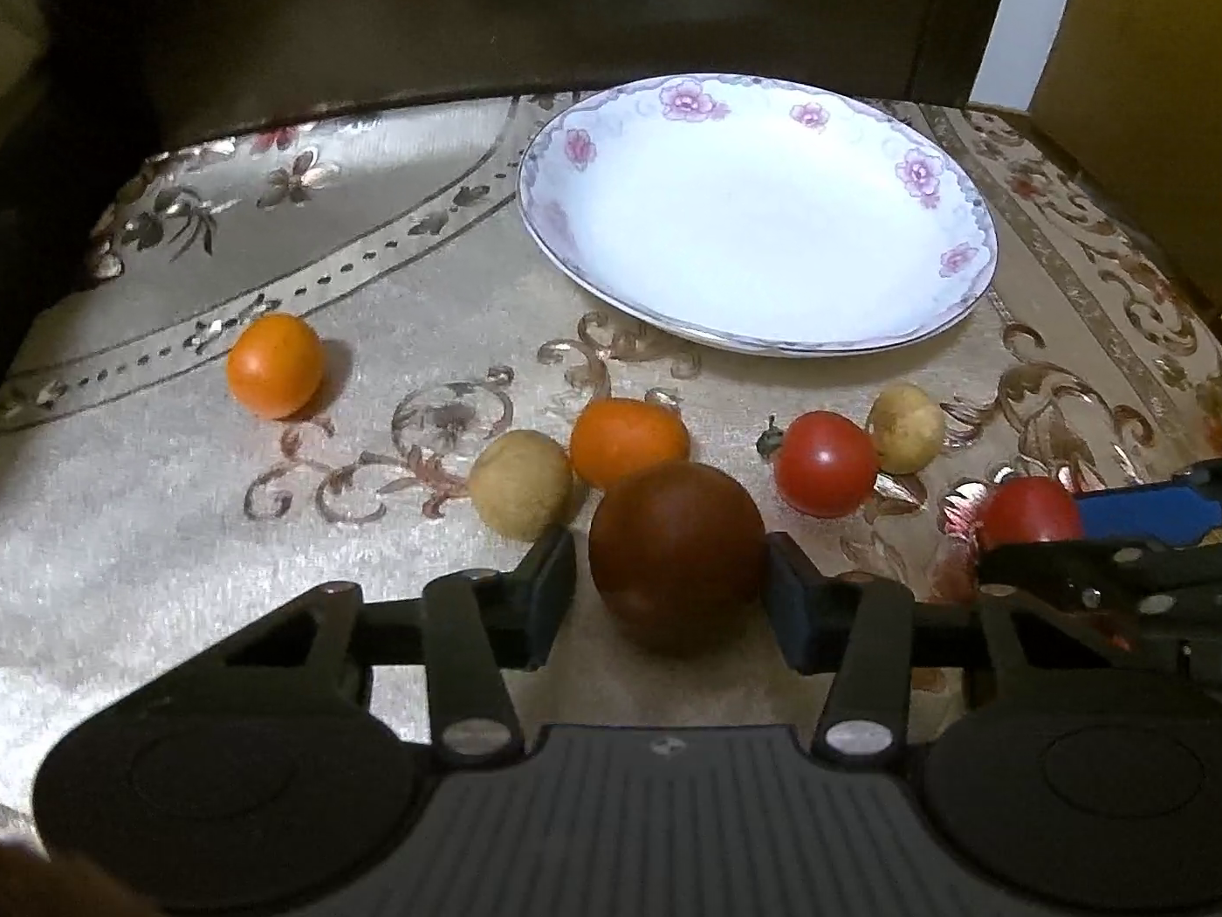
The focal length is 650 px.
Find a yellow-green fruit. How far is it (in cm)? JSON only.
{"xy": [522, 479], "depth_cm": 15.7}
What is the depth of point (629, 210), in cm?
25.0
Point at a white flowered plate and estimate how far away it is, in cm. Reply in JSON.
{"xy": [736, 210], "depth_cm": 25.8}
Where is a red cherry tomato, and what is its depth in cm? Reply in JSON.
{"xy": [827, 463], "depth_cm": 16.7}
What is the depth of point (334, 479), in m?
0.17
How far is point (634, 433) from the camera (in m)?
0.17
